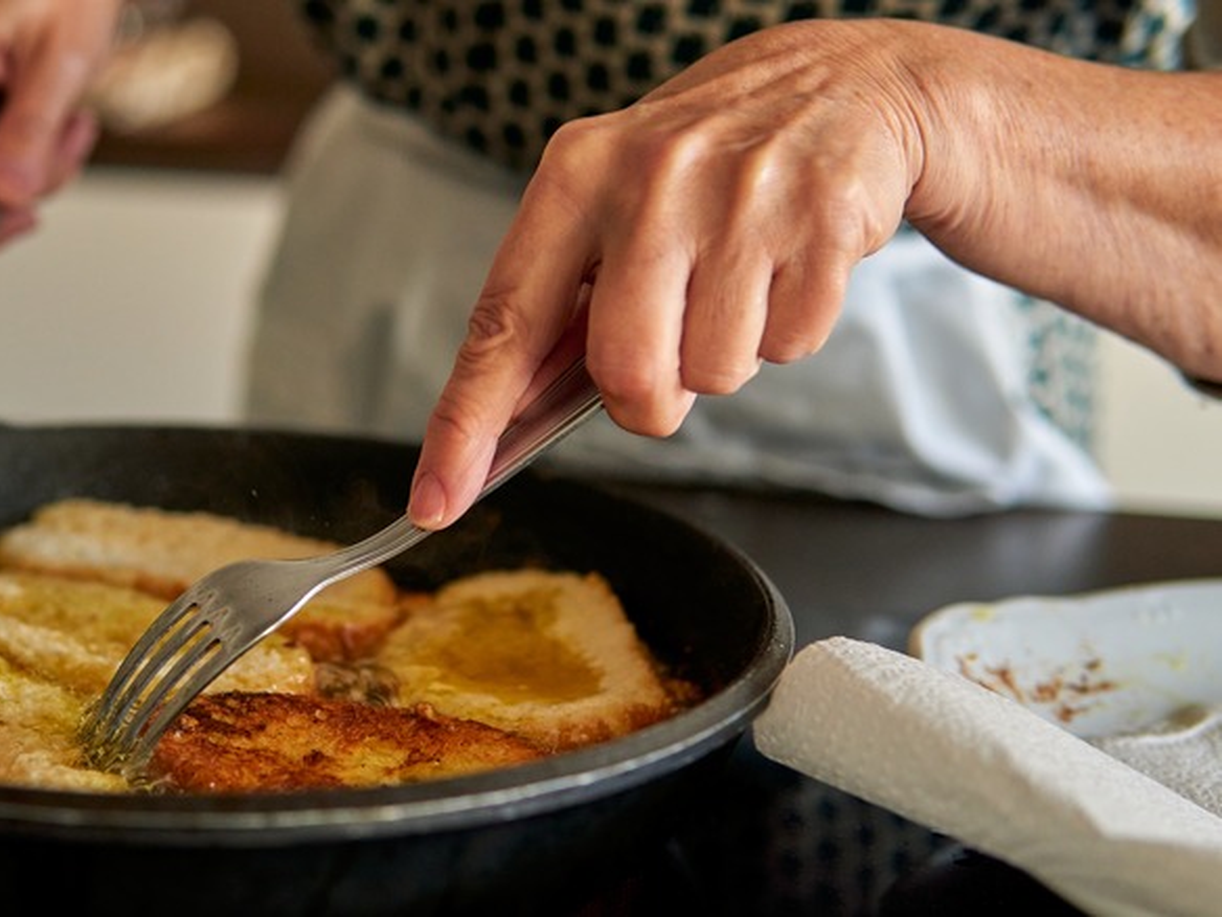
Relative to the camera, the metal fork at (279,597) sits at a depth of 545 mm.
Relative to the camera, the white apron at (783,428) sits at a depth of 856 mm.
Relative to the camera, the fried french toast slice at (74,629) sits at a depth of 626 mm.
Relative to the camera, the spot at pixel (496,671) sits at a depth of 608 mm.
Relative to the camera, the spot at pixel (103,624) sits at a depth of 626 mm.
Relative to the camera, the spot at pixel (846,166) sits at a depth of 526 mm.
